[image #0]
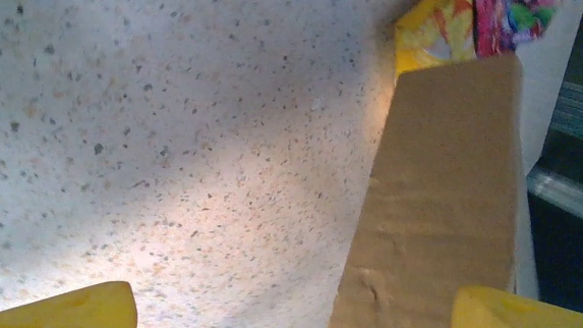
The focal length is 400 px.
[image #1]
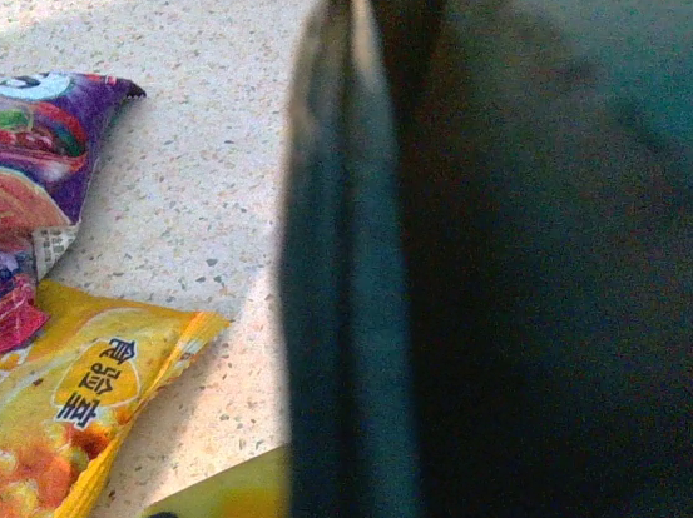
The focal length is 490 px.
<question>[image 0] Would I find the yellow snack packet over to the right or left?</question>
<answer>right</answer>
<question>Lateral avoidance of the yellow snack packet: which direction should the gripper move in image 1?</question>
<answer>right</answer>
